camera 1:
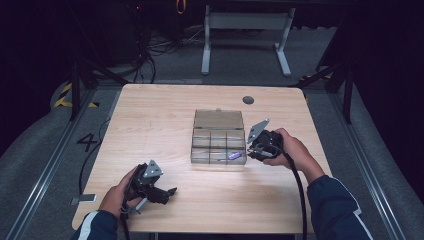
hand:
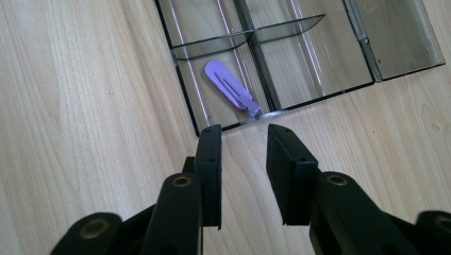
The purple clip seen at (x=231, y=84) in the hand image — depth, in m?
0.175

